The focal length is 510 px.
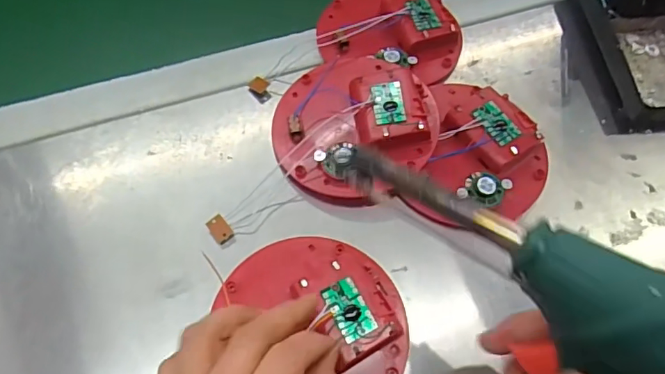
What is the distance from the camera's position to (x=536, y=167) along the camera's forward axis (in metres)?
0.38

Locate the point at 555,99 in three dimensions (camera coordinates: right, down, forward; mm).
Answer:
(188, -74, 426)

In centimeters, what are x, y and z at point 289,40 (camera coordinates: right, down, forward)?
(-3.8, -12.6, 43.6)

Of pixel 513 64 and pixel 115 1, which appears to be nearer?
pixel 513 64

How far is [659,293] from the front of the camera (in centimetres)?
18.1

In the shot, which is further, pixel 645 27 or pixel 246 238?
pixel 645 27

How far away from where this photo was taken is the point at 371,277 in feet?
1.06

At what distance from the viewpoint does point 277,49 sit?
43.3cm

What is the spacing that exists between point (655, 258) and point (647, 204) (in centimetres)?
4.4

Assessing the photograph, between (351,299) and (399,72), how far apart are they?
0.18 meters

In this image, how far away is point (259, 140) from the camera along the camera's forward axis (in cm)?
38.8

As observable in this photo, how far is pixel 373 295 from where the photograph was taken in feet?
1.02

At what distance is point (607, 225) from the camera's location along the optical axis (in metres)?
0.37

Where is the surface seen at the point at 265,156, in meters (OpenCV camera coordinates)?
(-0.051, -0.023, 0.382)

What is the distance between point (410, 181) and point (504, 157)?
6.51 inches

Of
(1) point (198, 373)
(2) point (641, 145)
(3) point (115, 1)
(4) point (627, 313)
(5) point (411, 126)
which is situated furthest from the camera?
(3) point (115, 1)

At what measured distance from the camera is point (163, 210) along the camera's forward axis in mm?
359

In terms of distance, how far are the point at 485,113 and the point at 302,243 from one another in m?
0.17

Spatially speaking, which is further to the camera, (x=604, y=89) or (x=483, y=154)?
(x=604, y=89)

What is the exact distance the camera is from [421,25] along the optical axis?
0.42m

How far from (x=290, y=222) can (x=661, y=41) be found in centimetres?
36.6

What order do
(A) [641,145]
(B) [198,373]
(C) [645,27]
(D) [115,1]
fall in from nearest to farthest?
1. (B) [198,373]
2. (A) [641,145]
3. (C) [645,27]
4. (D) [115,1]

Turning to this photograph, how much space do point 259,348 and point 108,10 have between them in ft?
2.44
